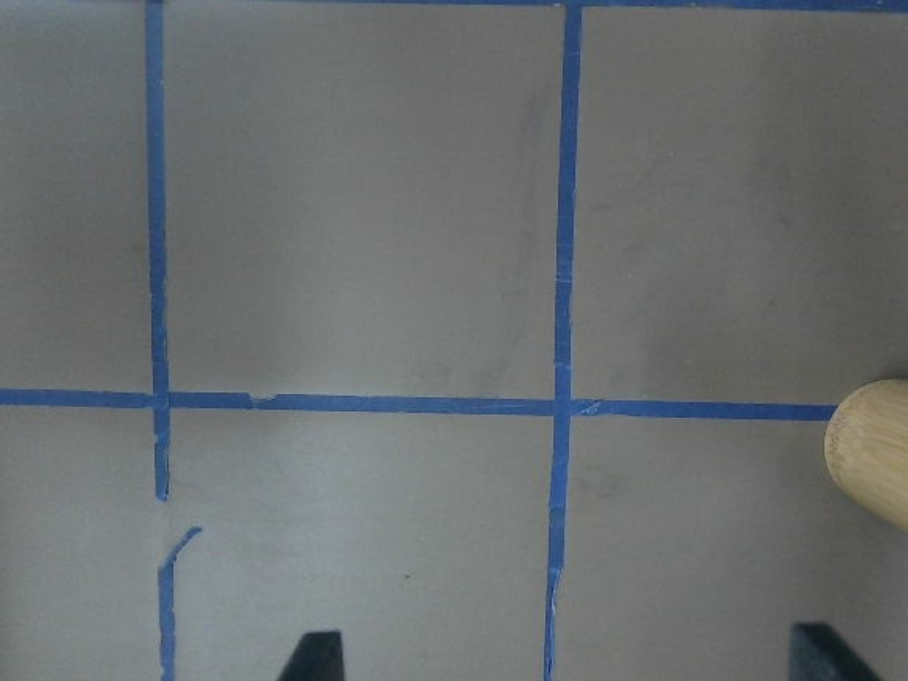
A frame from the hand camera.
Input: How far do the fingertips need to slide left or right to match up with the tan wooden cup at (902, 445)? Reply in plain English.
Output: Relative to the jaws, the side-to-side position of the tan wooden cup at (902, 445) is 18.3 centimeters to the right.
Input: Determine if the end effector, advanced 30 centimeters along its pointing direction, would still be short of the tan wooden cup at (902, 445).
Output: no
